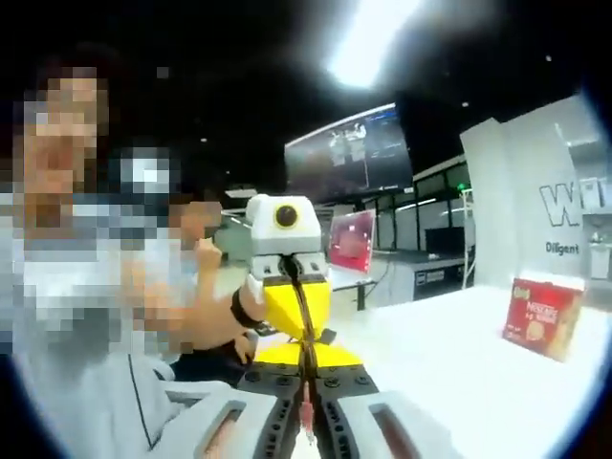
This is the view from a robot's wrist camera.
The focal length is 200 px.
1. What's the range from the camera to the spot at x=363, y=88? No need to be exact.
Somewhere near 59 in.
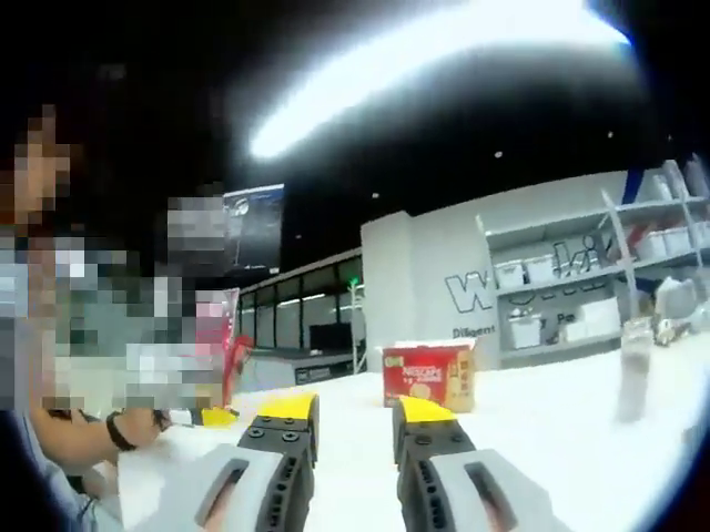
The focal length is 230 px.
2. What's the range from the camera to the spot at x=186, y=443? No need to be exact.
Somewhere near 10 in.
